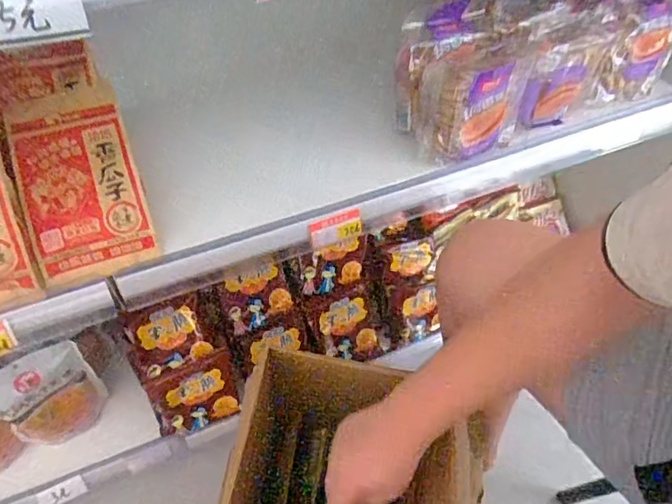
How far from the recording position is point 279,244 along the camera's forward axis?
2.122 feet

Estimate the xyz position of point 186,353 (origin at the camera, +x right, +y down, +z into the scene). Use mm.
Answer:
(-249, 170, 834)

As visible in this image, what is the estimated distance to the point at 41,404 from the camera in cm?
74.4

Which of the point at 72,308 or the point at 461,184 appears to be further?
the point at 461,184

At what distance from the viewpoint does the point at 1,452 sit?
2.570ft

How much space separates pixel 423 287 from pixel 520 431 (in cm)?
34.6

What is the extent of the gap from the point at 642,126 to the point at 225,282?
0.73m

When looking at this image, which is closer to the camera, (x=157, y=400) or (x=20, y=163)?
(x=20, y=163)

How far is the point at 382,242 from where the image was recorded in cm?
95.5

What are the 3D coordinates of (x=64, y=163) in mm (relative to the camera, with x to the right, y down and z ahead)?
(-314, -103, 567)

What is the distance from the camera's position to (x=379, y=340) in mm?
981

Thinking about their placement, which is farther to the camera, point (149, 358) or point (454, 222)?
point (454, 222)

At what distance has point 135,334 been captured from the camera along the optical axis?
0.80m

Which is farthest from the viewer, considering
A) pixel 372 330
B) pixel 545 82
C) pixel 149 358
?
pixel 372 330

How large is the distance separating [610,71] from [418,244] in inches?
16.24

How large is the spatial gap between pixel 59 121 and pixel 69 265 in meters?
0.18

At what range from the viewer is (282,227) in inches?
24.80

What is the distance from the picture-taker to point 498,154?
29.52 inches

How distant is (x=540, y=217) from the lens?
1209 millimetres

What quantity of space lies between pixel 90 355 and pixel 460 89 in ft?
2.17

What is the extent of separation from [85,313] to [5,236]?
0.400 ft

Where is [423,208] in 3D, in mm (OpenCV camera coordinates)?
(121, -61, 727)

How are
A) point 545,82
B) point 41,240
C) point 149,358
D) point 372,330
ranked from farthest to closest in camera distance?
point 372,330, point 149,358, point 545,82, point 41,240
